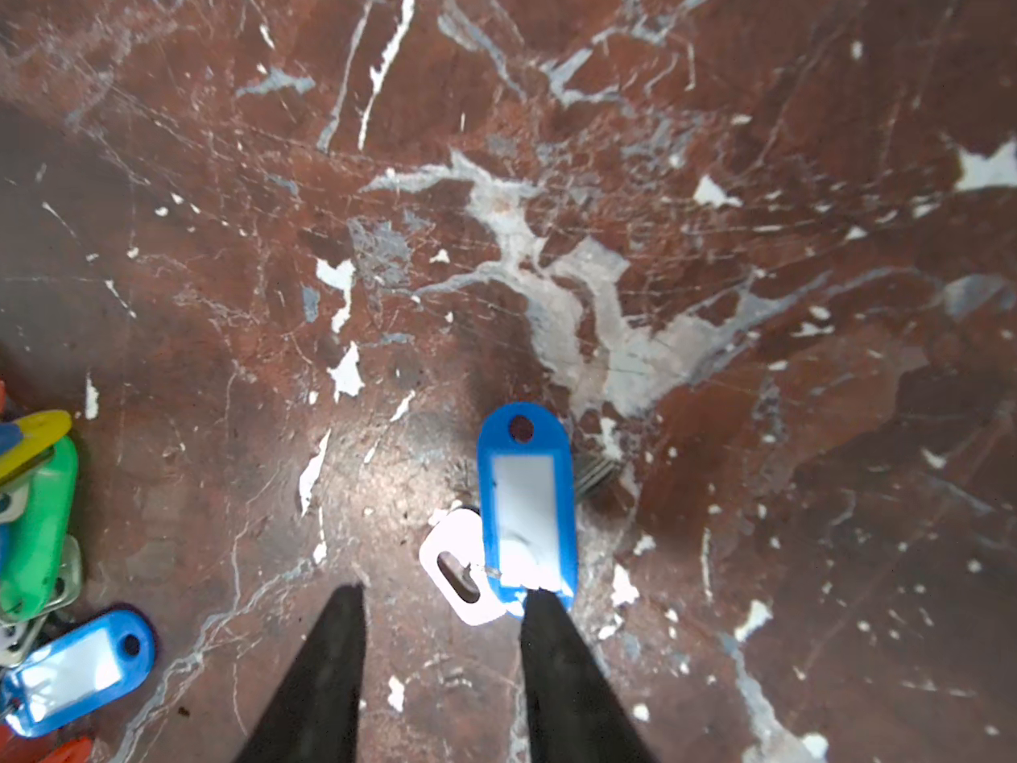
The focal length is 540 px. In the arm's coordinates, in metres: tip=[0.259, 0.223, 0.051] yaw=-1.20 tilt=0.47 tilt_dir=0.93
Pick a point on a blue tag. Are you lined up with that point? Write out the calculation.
Blue tag: pixel (523, 440)
Spot straight below the gripper: (475, 503)
Gap right in the picture ≈ 0.012 m
Gap up in the picture ≈ 0.018 m
Picture right, in the arm's axes = (cos(yaw), sin(yaw)) = (cos(-1.20), sin(-1.20)) = (0.362, -0.932)
Picture up, in the arm's axes = (-sin(yaw), cos(yaw)) = (0.932, 0.362)
Move = gap right · picture right + gap up · picture up = 0.012 · (0.362, -0.932) + 0.018 · (0.932, 0.362) = (0.021, -0.005) m
Target = tip + move = (0.259, 0.223) + (0.021, -0.005) = (0.280, 0.218) m
Distance to move = √(0.021² + (-0.005)²) = 0.022 m
Lined up (within 0.02 m)? 0.022 ≥ 0.02, so no
